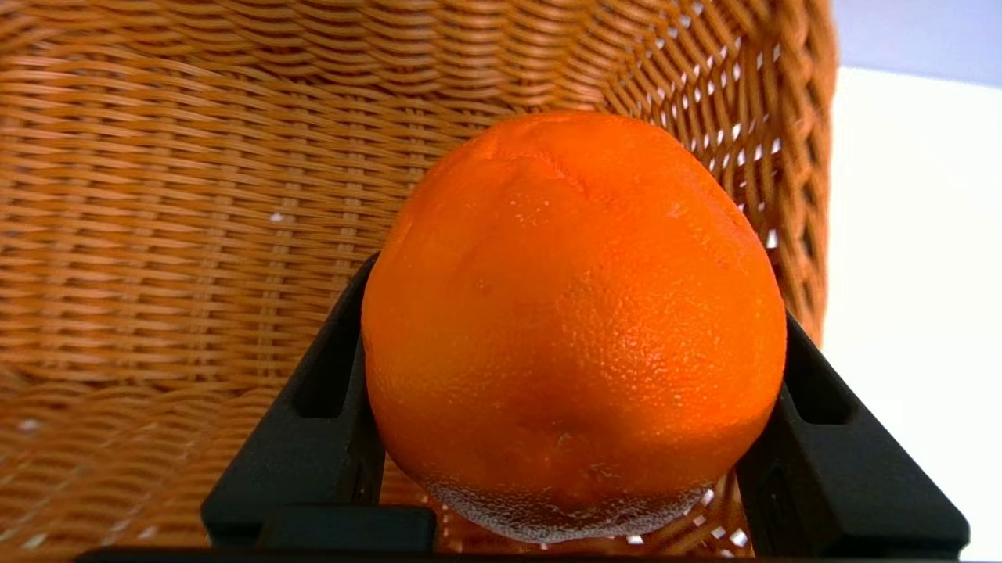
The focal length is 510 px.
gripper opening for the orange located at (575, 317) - 6.5 cm
